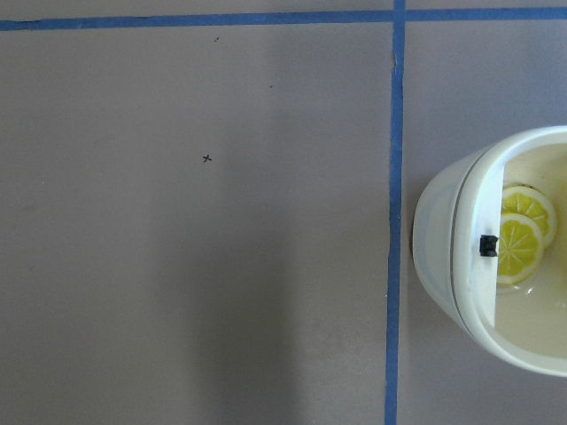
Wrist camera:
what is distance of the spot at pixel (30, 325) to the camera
386 mm
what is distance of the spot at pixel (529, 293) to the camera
346 mm
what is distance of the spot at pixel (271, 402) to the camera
368 mm
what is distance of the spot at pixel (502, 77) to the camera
351 mm
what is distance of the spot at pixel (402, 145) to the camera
358 mm
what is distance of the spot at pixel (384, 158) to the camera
359 mm
